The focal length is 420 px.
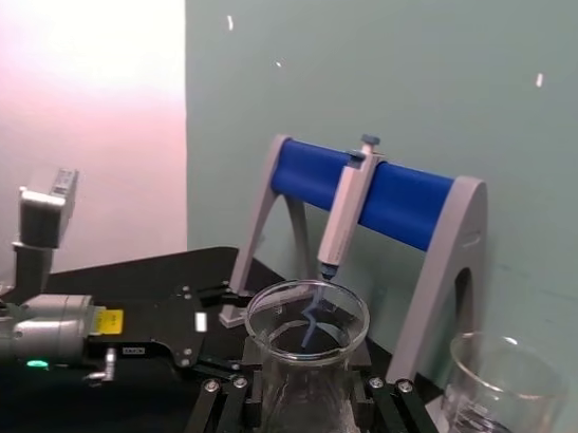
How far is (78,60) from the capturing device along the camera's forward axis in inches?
34.01

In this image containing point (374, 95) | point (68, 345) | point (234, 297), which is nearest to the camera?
point (68, 345)

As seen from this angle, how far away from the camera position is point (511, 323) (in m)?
0.427

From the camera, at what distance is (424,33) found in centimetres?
46.8

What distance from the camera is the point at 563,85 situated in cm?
36.2

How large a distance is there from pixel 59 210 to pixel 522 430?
388 millimetres

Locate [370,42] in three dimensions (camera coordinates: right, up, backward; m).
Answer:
(0.104, 0.223, -0.532)

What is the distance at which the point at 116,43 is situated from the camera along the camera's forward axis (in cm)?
89.3

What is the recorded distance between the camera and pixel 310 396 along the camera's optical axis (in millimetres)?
145

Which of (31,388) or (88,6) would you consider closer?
(31,388)

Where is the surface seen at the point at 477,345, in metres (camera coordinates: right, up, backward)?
(0.188, -0.130, -0.415)

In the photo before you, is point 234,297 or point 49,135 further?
point 49,135

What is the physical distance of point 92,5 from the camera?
849mm

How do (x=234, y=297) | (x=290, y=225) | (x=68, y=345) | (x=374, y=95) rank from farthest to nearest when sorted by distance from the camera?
(x=290, y=225), (x=374, y=95), (x=234, y=297), (x=68, y=345)

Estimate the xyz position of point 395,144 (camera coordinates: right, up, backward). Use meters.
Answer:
(0.133, 0.091, -0.521)

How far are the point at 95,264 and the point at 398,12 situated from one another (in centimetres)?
87.5

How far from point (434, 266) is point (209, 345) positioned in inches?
12.81

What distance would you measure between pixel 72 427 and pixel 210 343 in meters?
0.190

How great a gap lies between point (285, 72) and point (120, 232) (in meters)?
0.600

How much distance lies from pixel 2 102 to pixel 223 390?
90.9 cm

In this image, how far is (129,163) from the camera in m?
0.983

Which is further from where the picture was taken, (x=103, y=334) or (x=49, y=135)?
(x=49, y=135)

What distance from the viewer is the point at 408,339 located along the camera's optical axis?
370mm
